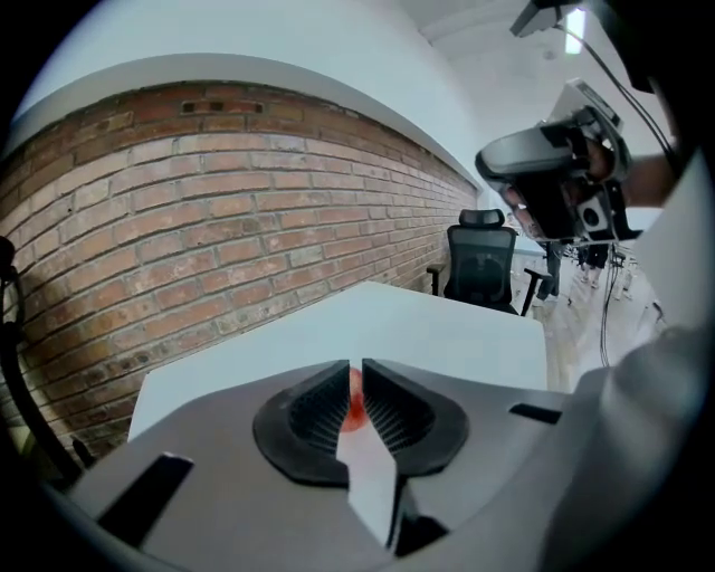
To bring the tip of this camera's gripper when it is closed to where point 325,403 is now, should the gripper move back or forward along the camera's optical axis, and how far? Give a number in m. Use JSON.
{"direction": "back", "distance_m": 0.034}

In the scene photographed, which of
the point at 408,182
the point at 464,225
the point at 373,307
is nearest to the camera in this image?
the point at 373,307

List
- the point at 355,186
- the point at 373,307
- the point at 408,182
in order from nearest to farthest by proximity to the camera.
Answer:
the point at 373,307, the point at 355,186, the point at 408,182

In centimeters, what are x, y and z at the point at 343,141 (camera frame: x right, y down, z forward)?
(-5.1, -51.4, 49.9)

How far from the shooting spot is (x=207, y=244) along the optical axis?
1.018 feet

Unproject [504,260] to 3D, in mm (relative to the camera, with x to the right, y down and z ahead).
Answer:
(1023, -161, 954)

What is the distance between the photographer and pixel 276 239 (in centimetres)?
42.7

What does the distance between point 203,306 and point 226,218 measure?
0.22 metres

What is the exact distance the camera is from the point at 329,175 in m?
0.49

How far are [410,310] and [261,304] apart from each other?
1.331 feet

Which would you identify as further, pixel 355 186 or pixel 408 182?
pixel 408 182

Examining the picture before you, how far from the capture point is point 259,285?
41.5 centimetres

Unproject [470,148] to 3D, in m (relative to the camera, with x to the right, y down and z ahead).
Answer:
(1.169, -1.407, 1.261)

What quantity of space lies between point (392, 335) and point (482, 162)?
0.33 metres

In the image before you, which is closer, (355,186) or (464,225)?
(355,186)

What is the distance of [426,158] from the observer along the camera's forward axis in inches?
35.49

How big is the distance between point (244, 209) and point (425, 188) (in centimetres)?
100.6

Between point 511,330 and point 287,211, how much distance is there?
2.065 ft

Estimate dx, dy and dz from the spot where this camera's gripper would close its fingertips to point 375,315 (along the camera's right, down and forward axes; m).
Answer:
(0.040, 0.030, 0.328)

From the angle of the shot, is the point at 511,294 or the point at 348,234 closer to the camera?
the point at 348,234

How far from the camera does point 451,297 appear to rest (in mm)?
1131

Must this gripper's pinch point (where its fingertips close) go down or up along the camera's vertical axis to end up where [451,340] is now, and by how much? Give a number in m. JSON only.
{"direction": "down", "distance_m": 0.060}

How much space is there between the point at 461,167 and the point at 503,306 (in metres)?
1.16

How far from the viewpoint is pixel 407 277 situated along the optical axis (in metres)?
0.92

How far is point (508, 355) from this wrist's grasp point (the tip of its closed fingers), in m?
0.30

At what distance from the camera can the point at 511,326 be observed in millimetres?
295

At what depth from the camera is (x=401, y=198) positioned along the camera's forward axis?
2.554ft
